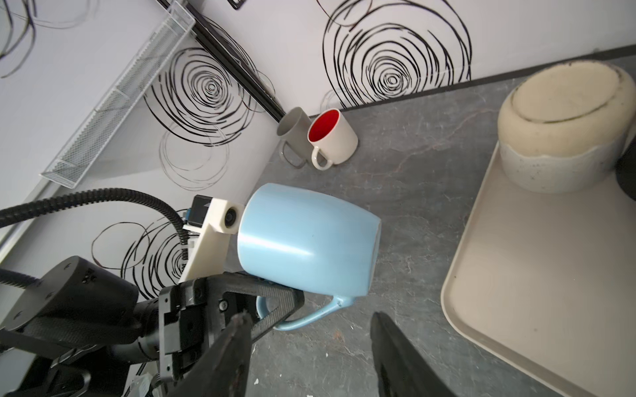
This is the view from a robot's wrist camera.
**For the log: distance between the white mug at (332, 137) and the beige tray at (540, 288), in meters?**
~0.349 meters.

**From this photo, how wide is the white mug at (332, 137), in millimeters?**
~87 millimeters.

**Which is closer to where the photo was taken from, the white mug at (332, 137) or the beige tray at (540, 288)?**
The beige tray.

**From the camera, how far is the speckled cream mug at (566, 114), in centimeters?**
~18.6 centimeters.

